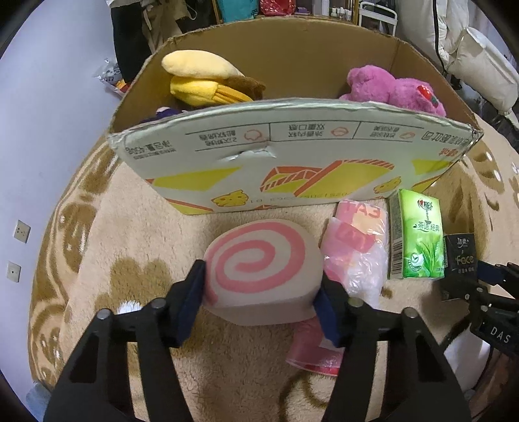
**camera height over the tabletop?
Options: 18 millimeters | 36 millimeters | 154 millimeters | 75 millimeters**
154 millimeters

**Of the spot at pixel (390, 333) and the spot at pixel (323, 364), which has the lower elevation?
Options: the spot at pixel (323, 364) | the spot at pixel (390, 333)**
the spot at pixel (323, 364)

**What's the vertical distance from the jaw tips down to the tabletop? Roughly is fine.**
22 millimeters

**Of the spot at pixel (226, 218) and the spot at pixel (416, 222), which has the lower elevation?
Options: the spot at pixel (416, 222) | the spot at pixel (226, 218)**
the spot at pixel (226, 218)

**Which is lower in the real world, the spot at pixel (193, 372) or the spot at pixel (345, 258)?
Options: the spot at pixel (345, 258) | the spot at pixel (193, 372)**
the spot at pixel (193, 372)

